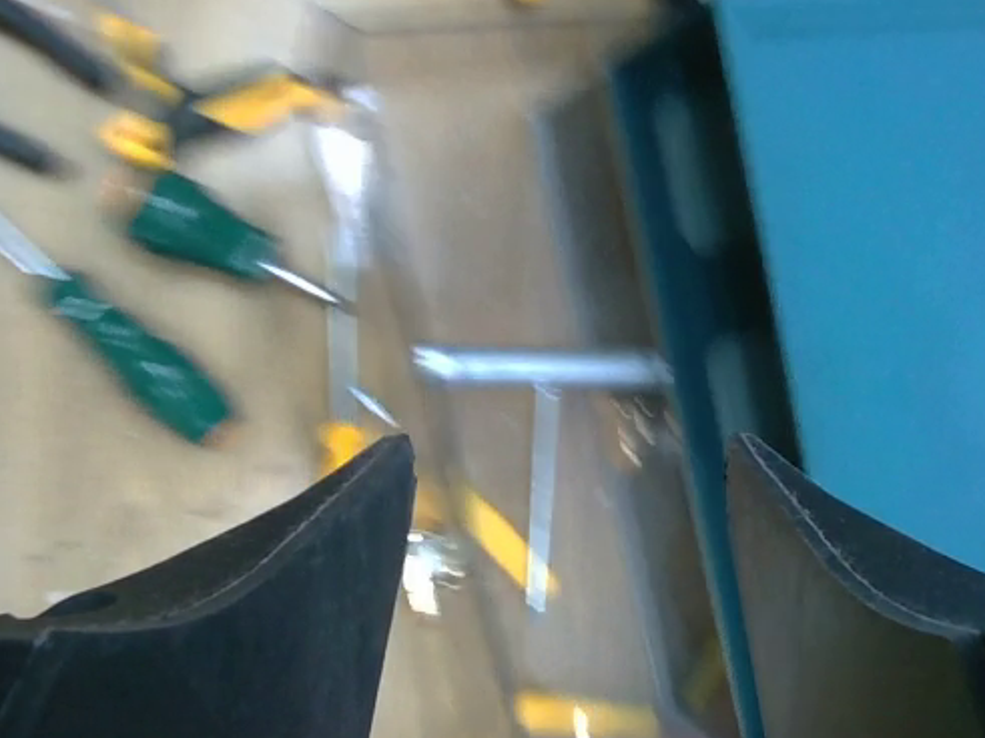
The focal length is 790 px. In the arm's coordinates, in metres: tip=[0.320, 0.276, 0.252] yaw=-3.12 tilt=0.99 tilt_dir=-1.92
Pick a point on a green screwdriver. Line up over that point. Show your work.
Green screwdriver: pixel (177, 221)
Where the gripper would land: (336, 407)
Error right in the picture ≈ -0.064 m
Error up in the picture ≈ 0.075 m
Picture right, in the arm's axes = (cos(yaw), sin(yaw)) = (cos(-3.12), sin(-3.12)) = (-1.000, -0.022)
Picture up, in the arm's axes = (-sin(yaw), cos(yaw)) = (0.022, -1.000)
Move = error right × picture right + error up × picture up = -0.064 × (-1.000, -0.022) + 0.075 × (0.022, -1.000) = (0.066, -0.074) m
Goal = tip + move = (0.320, 0.276) + (0.066, -0.074) = (0.386, 0.202) m
Length of the move = √(0.066² + (-0.074)²) = 0.099 m
Lined up already (within 0.02 m)? 0.099 ≥ 0.02, so no
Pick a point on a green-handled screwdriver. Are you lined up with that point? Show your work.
Green-handled screwdriver: pixel (159, 376)
Where the gripper would land: (336, 407)
Error right in the picture ≈ -0.071 m
Error up in the picture ≈ 0.016 m
Picture right, in the arm's axes = (cos(yaw), sin(yaw)) = (cos(-3.12), sin(-3.12)) = (-1.000, -0.022)
Picture up, in the arm's axes = (-sin(yaw), cos(yaw)) = (0.022, -1.000)
Move = error right × picture right + error up × picture up = -0.071 × (-1.000, -0.022) + 0.016 × (0.022, -1.000) = (0.071, -0.014) m
Goal = tip + move = (0.320, 0.276) + (0.071, -0.014) = (0.391, 0.262) m
Length of the move = √(0.071² + (-0.014)²) = 0.072 m
Lined up (within 0.02 m)? 0.072 ≥ 0.02, so no
